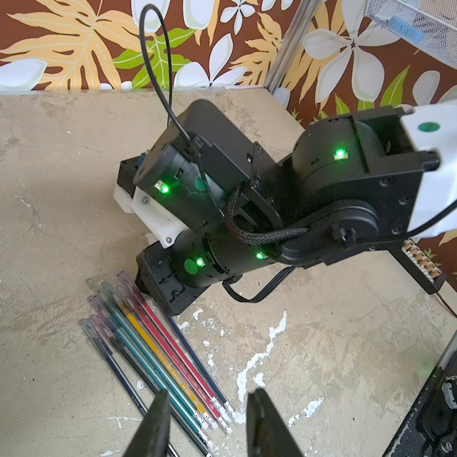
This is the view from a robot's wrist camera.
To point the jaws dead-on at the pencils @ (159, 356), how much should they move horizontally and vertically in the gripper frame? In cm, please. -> 5.8 cm to the left / 16.0 cm down.
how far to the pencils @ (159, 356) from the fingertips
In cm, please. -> 24.1 cm.
